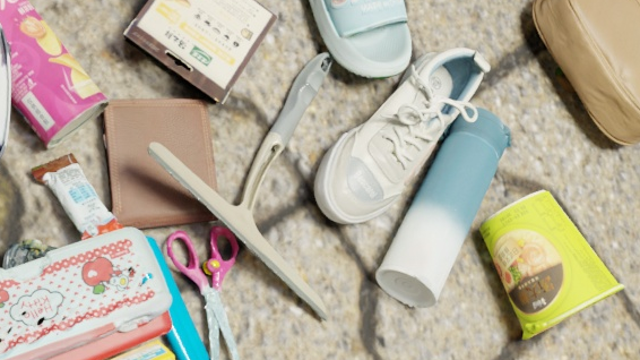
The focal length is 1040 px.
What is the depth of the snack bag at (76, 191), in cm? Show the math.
Edges: (49, 161), (98, 235)
True size across the view ≈ 7.8 cm
Apparent size = sqrt((98 - 49)^2 + (235 - 161)^2) = 89 px
Distance from the camera = focal length * true size / apparent size = 1040 * 7.8 / 89 = 91.1 cm
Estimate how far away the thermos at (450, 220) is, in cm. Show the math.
Edges: (491, 112), (398, 301)
True size across the view ≈ 21.2 cm
Apparent size = sqrt((491 - 398)^2 + (301 - 112)^2) = 211 px
Distance from the camera = focal length * true size / apparent size = 1040 * 21.2 / 211 = 104.5 cm
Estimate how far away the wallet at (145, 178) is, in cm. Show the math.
Edges: (161, 98), (161, 227)
True size across the view ≈ 11.8 cm
Apparent size = 227 - 98 = 129 px
Distance from the camera = focal length * true size / apparent size = 1040 * 11.8 / 129 = 95.1 cm
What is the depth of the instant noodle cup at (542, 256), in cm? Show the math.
Edges: (514, 202), (573, 314)
True size across the view ≈ 12.9 cm
Apparent size = sqrt((573 - 514)^2 + (314 - 202)^2) = 127 px
Distance from the camera = focal length * true size / apparent size = 1040 * 12.9 / 127 = 105.6 cm
